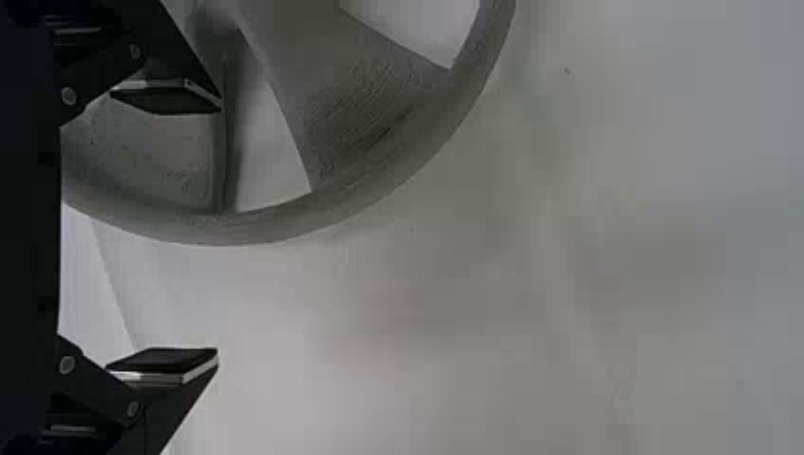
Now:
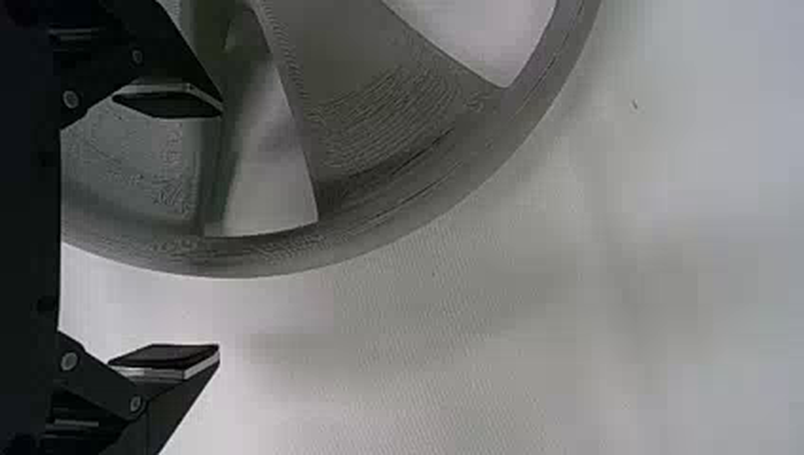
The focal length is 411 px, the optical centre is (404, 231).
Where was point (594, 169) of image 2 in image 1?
[537, 128]
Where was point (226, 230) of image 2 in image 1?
[238, 208]
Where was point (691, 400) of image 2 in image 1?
[632, 312]
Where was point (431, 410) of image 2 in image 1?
[420, 339]
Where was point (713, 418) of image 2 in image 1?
[651, 324]
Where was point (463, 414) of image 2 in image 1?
[446, 340]
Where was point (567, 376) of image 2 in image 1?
[528, 301]
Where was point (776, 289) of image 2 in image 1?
[696, 213]
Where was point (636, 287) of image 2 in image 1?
[579, 223]
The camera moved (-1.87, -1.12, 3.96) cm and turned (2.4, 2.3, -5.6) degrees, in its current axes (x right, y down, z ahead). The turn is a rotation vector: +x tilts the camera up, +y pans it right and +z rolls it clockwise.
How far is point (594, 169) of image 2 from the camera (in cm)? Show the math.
Same point in image 1: (537, 128)
Lens distortion: small
Corrected for the turn = (537, 128) rotated by (-2.4, -2.3, 5.6) degrees = (526, 160)
Parallax in x = 526 - 594 = -68 px
Pixels from centre = 526 - 404 = 122 px
Depth = (focal length × move right - pixels from centre × move ahead) / parallax = (411 × (-1.87) - 122 × 3.96) / (-68) = (-768.57 - 483.12) / (-68) = -1251.69 / (-68) = 18.4 cm
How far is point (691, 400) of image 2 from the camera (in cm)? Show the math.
Same point in image 1: (632, 312)
Lens distortion: small
Corrected for the turn = (632, 312) rotated by (-2.4, -2.3, 5.6) degrees = (603, 349)
Parallax in x = 603 - 691 = -88 px
Pixels from centre = 603 - 404 = 199 px
Depth = (focal length × move right - pixels from centre × move ahead) / parallax = (411 × (-1.87) - 199 × 3.96) / (-88) = (-768.57 - 788.04) / (-88) = -1556.61 / (-88) = 17.7 cm
